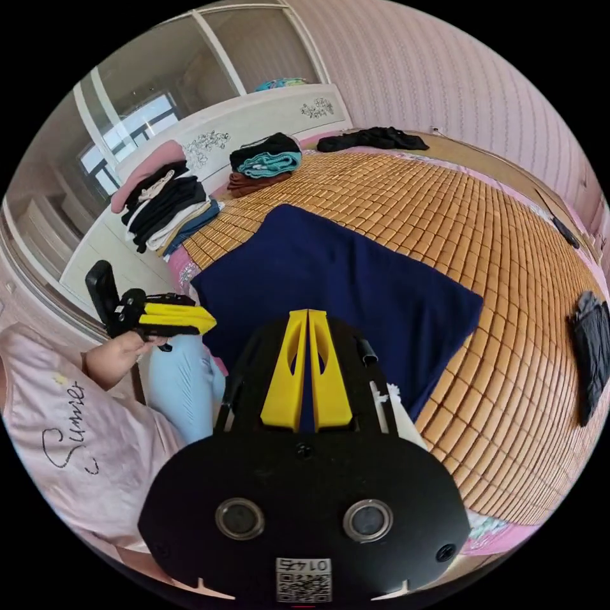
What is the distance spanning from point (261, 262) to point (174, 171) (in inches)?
21.32

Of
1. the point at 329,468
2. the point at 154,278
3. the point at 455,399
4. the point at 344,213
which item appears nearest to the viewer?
the point at 329,468

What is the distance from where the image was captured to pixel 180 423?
1.022 feet

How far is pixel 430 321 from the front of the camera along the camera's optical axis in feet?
0.653

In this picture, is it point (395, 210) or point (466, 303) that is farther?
point (395, 210)

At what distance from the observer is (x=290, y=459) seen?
40 mm

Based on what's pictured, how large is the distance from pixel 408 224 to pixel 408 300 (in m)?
0.203

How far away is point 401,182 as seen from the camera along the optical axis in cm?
42.4

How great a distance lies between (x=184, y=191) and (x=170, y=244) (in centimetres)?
22.5

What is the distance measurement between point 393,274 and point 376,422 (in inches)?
9.66

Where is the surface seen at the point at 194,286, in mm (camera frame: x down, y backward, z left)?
(-44, -376, 259)

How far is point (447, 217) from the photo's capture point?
0.307 m

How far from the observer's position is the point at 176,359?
1.197 feet

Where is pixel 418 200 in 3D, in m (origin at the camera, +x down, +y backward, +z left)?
(-0.268, -0.360, -0.289)

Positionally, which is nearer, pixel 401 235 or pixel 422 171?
pixel 401 235

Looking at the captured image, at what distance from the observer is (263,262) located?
1.135 ft

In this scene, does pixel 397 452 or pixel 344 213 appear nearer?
pixel 397 452

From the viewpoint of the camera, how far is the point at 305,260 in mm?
318

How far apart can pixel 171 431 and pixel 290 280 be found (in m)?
0.410

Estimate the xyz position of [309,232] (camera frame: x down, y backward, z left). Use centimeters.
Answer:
(-14.9, -35.4, -0.9)

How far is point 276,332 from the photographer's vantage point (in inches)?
3.76

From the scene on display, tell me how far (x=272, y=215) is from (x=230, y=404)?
0.443 meters

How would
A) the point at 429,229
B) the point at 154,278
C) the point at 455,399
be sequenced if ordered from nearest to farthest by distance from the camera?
the point at 455,399 < the point at 429,229 < the point at 154,278
